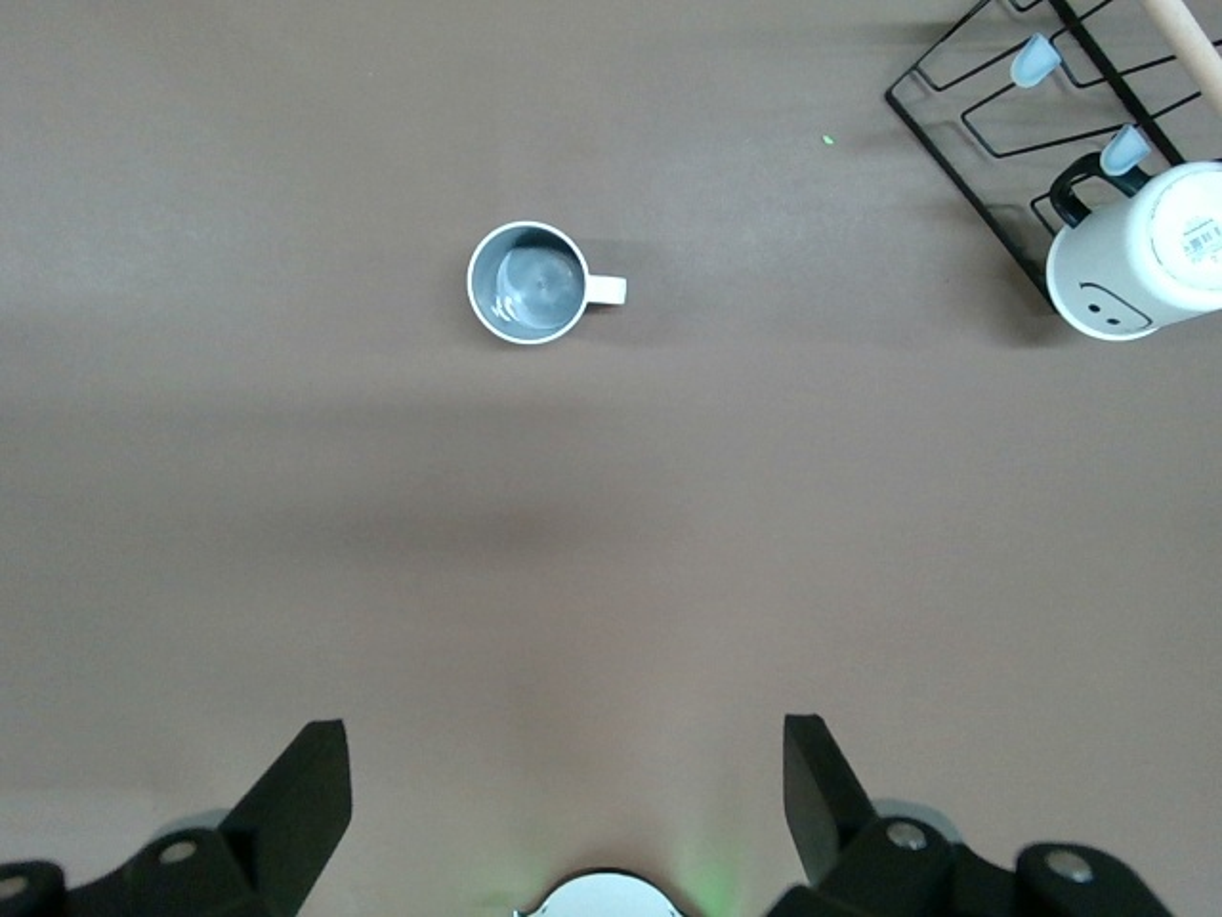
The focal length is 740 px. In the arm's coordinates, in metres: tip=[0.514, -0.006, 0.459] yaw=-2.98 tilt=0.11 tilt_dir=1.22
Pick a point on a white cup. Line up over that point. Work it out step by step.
White cup: pixel (1140, 253)
Going straight down, the gripper lands at: (626, 418)
Offset right in the picture: about 0.305 m
Offset up in the picture: about 0.120 m
Picture right, in the arm's axes = (cos(yaw), sin(yaw)) = (cos(-2.98), sin(-2.98)) = (-0.987, -0.161)
Picture up, in the arm's axes = (-sin(yaw), cos(yaw)) = (0.161, -0.987)
Move = offset right * picture right + offset up * picture up = 0.305 * (-0.987, -0.161) + 0.120 * (0.161, -0.987) = (-0.282, -0.168) m
Goal = tip + move = (0.514, -0.006) + (-0.282, -0.168) = (0.232, -0.174) m
Length of the move = sqrt((-0.282)^2 + (-0.168)^2) = 0.328 m
Lined up before moving (within 0.02 m)? 0.328 >= 0.02, so no
